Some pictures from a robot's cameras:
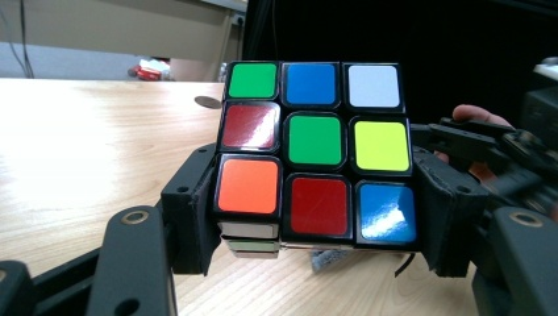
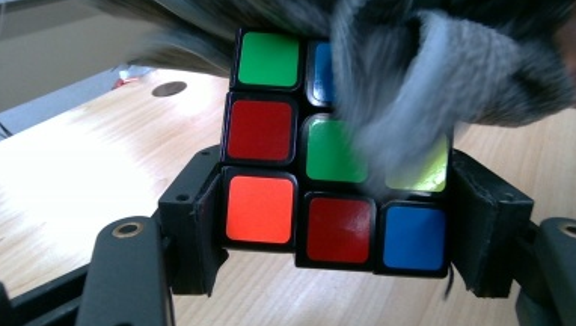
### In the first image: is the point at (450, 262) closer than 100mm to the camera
Yep.

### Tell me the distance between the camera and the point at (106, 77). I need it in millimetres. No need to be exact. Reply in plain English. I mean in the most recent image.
Relative to the camera, the point at (106, 77) sits at a depth of 1949mm.

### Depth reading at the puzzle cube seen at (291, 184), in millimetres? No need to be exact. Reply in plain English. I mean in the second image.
Measured from the camera, the puzzle cube seen at (291, 184) is 84mm away.

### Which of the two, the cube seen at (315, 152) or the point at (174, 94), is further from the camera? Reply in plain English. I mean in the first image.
Of the cube seen at (315, 152) and the point at (174, 94), the more distant from the viewpoint is the point at (174, 94).

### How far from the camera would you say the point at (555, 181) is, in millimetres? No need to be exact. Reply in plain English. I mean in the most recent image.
As far as I can tell, the point at (555, 181) is 245mm from the camera.

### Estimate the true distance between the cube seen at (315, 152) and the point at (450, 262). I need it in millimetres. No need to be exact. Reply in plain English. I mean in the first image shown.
From the cube seen at (315, 152) to the point at (450, 262) it is 47mm.

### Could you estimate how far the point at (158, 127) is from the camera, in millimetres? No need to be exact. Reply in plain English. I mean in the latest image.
The point at (158, 127) sits 376mm from the camera.

